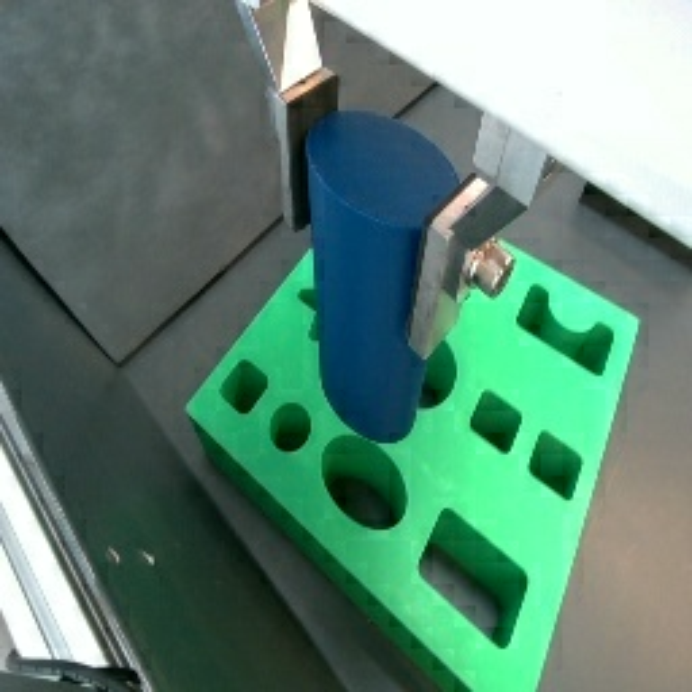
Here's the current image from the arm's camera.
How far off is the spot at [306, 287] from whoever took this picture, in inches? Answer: 12.6in
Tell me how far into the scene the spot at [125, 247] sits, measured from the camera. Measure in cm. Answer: 34.8cm
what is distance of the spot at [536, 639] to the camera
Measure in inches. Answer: 8.4in
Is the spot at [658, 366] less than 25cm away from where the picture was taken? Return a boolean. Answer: False
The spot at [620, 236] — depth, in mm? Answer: 413mm
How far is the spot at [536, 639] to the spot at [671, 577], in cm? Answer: 12.9cm
